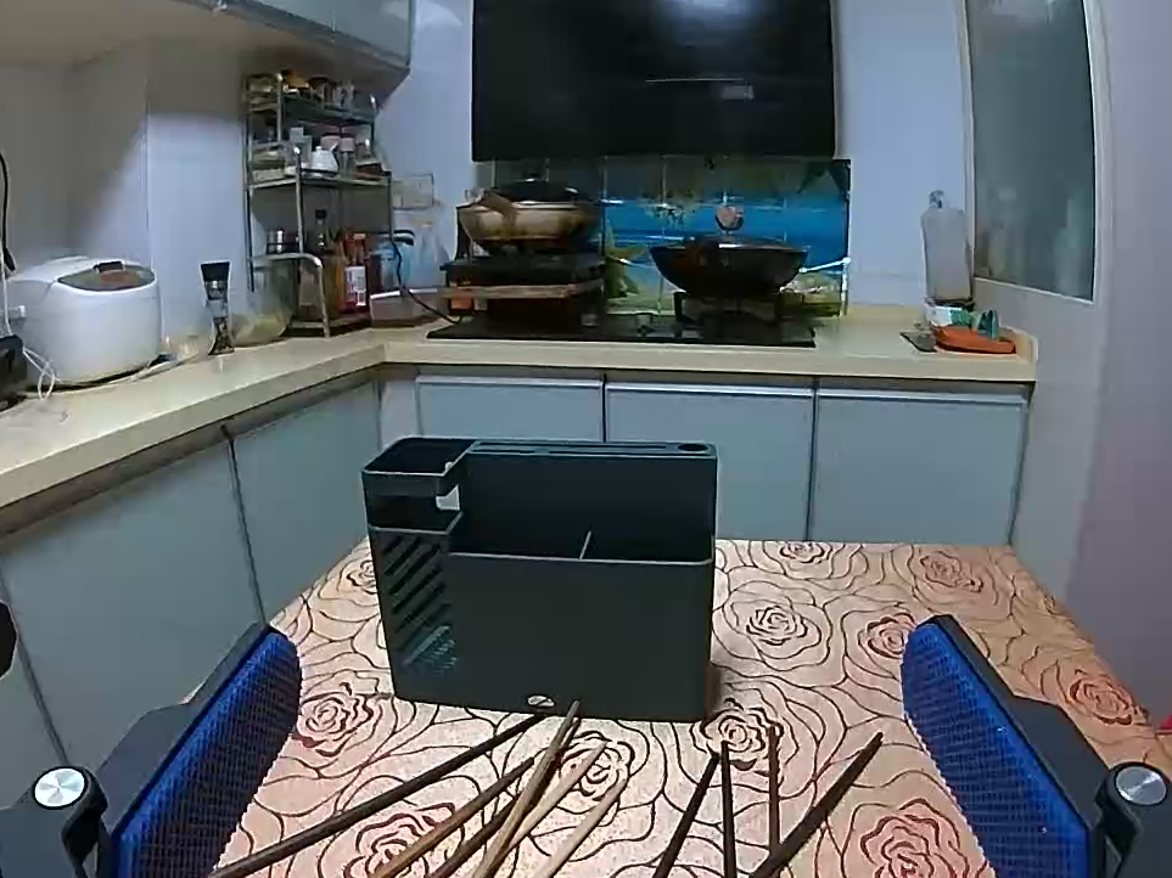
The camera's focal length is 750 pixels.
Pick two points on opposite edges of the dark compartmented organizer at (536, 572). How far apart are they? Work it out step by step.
Real size ~ 17.0 cm
Edges: (534, 708), (540, 442)
Apparent size = sqrt((540 - 534)**2 + (708 - 442)**2) = 266 px
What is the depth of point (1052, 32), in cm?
92.6
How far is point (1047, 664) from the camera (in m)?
0.462
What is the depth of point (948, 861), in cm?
30.2
